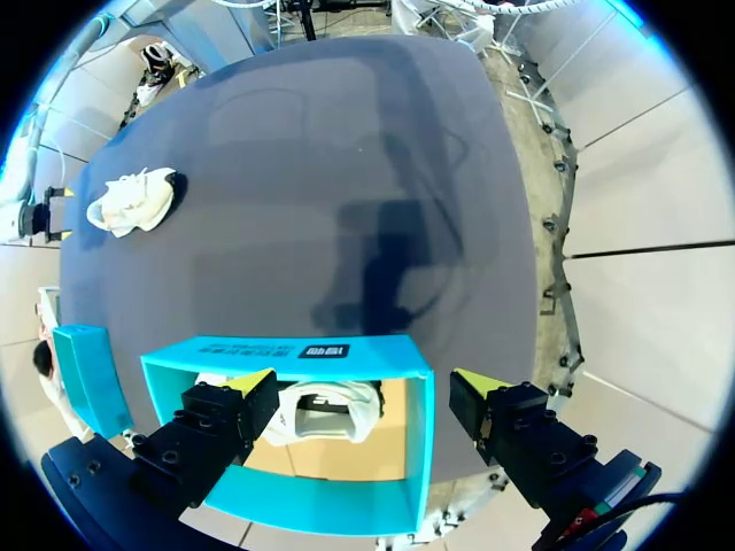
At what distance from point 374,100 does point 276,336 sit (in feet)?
1.425

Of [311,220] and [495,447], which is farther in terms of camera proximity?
[311,220]

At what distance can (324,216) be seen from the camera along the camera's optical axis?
346 millimetres

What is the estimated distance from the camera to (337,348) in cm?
29.1

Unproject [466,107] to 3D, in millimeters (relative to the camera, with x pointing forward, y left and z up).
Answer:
(341, -190, 327)

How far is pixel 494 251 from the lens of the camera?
1.119 ft

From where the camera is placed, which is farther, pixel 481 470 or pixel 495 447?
pixel 481 470

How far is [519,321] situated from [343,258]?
30.3 centimetres

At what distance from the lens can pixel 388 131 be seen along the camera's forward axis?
1.127ft

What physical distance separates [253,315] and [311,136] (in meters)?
0.307

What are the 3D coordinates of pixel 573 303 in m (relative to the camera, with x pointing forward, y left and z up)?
(0.965, -1.139, -0.122)

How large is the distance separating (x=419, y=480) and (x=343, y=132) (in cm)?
51.7

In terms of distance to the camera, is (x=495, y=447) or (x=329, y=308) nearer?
(x=495, y=447)

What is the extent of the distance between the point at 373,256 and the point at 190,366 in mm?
283

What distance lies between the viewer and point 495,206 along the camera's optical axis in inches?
13.42

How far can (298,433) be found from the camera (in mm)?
241

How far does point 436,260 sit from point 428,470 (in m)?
0.281

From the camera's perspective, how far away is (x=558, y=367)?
1053 millimetres

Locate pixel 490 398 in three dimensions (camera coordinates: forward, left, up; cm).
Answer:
(7.8, -4.9, -4.6)

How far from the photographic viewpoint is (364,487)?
32.5cm

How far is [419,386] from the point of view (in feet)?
0.778
